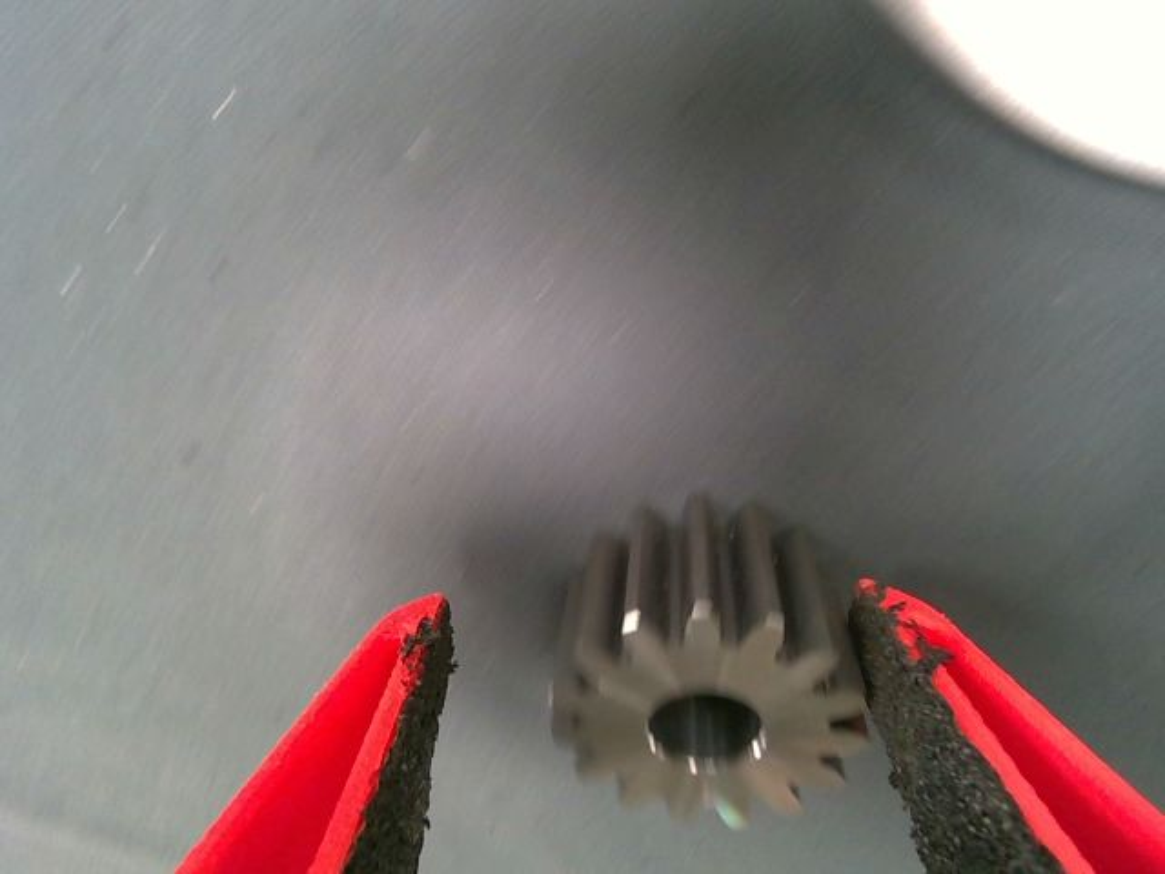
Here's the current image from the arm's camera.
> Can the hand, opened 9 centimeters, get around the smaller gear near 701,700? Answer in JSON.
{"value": true}
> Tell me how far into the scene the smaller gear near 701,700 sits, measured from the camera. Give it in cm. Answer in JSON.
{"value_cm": 9.3}
